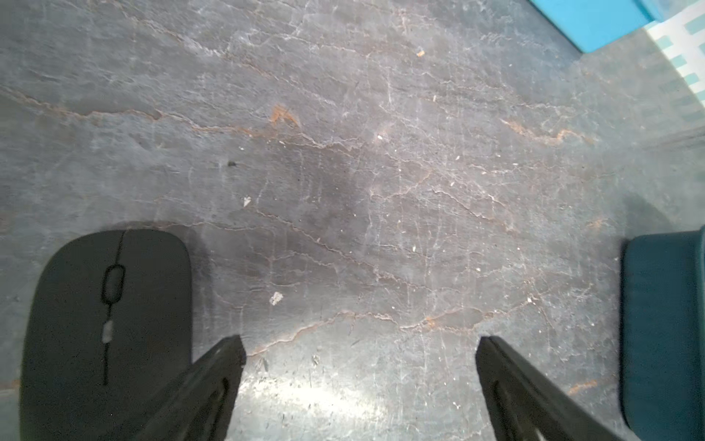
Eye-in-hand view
<question>For this image, determine the depth of the point at (633, 391).
(A) 17.3 centimetres (B) 42.6 centimetres (C) 27.1 centimetres (D) 66.8 centimetres</question>
<answer>(C) 27.1 centimetres</answer>
<question>How far into the scene is the point at (579, 354), counting from the camera?
(A) 15.5 centimetres (B) 26.1 centimetres</question>
<answer>(B) 26.1 centimetres</answer>
<question>How far does the camera sit from the point at (426, 345)?
(A) 28.5 centimetres (B) 19.1 centimetres</question>
<answer>(B) 19.1 centimetres</answer>
<question>What's the depth to the point at (328, 25)?
(A) 34.9 centimetres (B) 64.8 centimetres (C) 120.3 centimetres (D) 18.8 centimetres</question>
<answer>(D) 18.8 centimetres</answer>
<question>Do you think the point at (264, 260) or the point at (578, 368) is closer to the camera?
(A) the point at (578, 368) (B) the point at (264, 260)</question>
<answer>(B) the point at (264, 260)</answer>
<question>Determine whether the point at (304, 287) is positioned at a distance of less than 40 centimetres from the camera.
(A) No (B) Yes</question>
<answer>(B) Yes</answer>
<question>how far the point at (304, 287) from the point at (264, 260)
(A) 3.0 centimetres (B) 1.5 centimetres</question>
<answer>(A) 3.0 centimetres</answer>
<question>Q: distance between the point at (426, 345) and the point at (578, 368)?
(A) 38.7 centimetres (B) 19.9 centimetres</question>
<answer>(B) 19.9 centimetres</answer>
